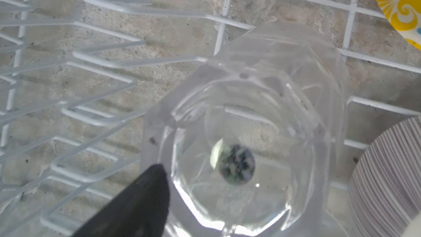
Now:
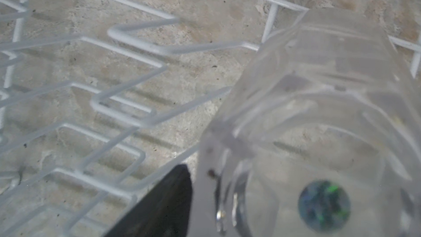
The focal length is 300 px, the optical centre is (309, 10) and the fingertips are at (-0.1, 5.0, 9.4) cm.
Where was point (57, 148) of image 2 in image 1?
[53, 161]
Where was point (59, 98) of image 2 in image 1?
[54, 117]
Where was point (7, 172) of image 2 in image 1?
[11, 185]
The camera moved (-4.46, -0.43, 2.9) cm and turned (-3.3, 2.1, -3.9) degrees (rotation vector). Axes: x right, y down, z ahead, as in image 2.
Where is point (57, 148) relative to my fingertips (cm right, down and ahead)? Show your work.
Match in image 1: (53, 161)
Lens distortion: small
Corrected for the turn = (53, 161) rotated by (3.3, -2.1, 3.9) degrees = (31, 126)
Shift in x = 31 - 57 = -26 px
Pixels from centre = 31 - 309 = -278 px
Depth = (focal length * move right - pixels from centre * move ahead) / shift = (300 * (-4.46) - (-278) * 2.9) / (-26) = (-1338 - (-806.2)) / (-26) = -531.8 / (-26) = 20.5 cm
Right of the camera ≈ -17.2 cm
Down from the camera ≈ 8.8 cm
Offset = (right, down, depth) - fingertips = (-17.2, 8.8, 20.5) - (-0.1, 5.0, 9.4) = (-17.1, 3.8, 11.1) cm
Between the fingers? no
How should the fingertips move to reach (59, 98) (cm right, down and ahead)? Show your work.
Match in image 1: (54, 117)
Lens distortion: small
Corrected for the turn = (54, 117) rotated by (3.3, -2.1, 3.9) degrees = (33, 83)
Shift in x = 33 - 59 = -26 px
Pixels from centre = 33 - 309 = -276 px
Depth = (focal length * move right - pixels from centre * move ahead) / shift = (300 * (-4.46) - (-276) * 2.9) / (-26) = (-1338 - (-800.4)) / (-26) = -537.6 / (-26) = 20.7 cm
Right of the camera ≈ -17.2 cm
Down from the camera ≈ 5.7 cm
Offset = (right, down, depth) - fingertips = (-17.2, 5.7, 20.7) - (-0.1, 5.0, 9.4) = (-17.1, 0.7, 11.3) cm
Between the fingers? no
